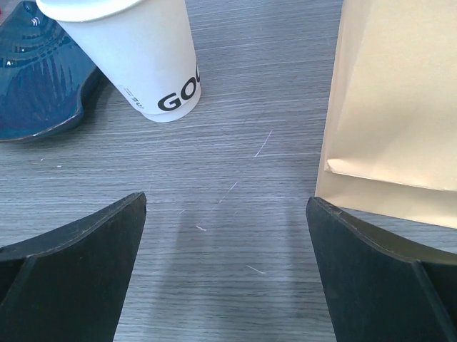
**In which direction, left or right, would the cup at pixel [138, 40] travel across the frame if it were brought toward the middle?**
right

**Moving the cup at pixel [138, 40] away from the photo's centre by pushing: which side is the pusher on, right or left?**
right

